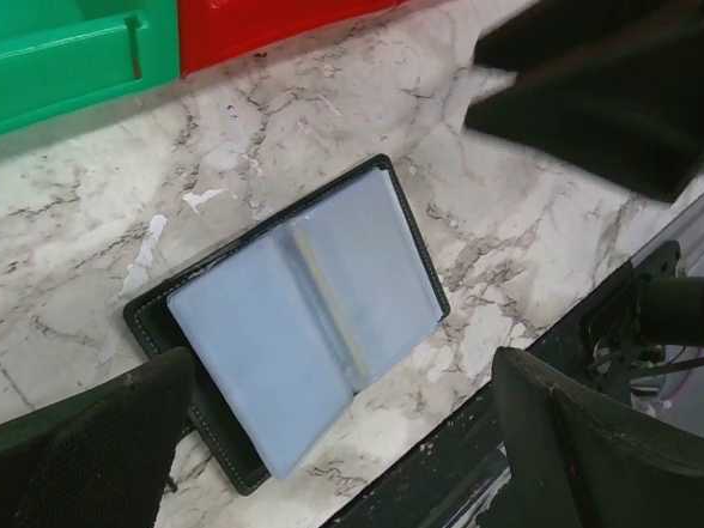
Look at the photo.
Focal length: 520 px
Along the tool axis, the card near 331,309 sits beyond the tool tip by 7.8 centimeters.
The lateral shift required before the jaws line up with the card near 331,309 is 1.0 centimeters left.
